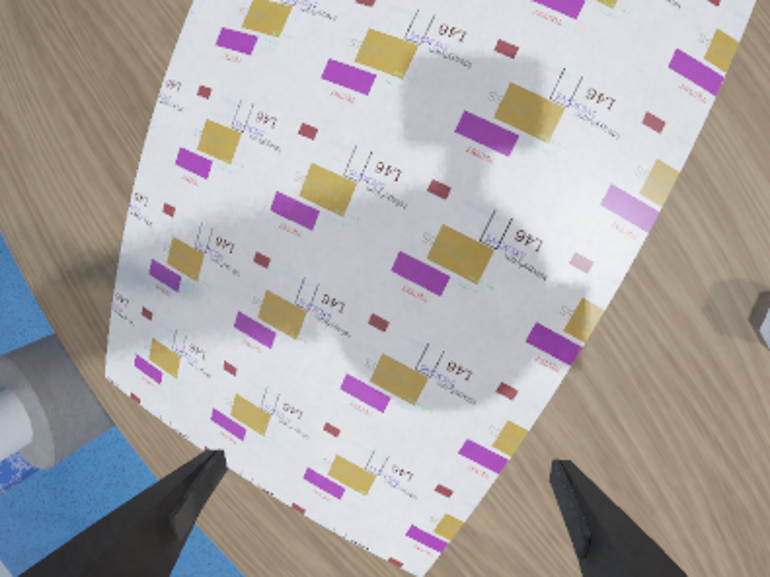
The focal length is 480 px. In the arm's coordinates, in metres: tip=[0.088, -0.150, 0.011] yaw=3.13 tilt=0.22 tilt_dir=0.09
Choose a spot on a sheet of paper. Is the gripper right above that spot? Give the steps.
Sheet of paper: pixel (406, 180)
Going straight down, the gripper lands at: (449, 353)
Error right in the image: about -0.017 m
Error up in the image: about 0.064 m
Image right, in the arm's axes = (cos(yaw), sin(yaw)) = (cos(3.13), sin(3.13)) = (-1.000, 0.012)
Image up, in the arm's axes = (-sin(yaw), cos(yaw)) = (-0.012, -1.000)
Move = error right * image right + error up * image up = -0.017 * (-1.000, 0.012) + 0.064 * (-0.012, -1.000) = (0.016, -0.064) m
Target = tip + move = (0.088, -0.150) + (0.016, -0.064) = (0.104, -0.214) m
Distance to move = sqrt(0.016^2 + (-0.064)^2) = 0.066 m
Lined up (within 0.02 m)? 0.066 >= 0.02, so no
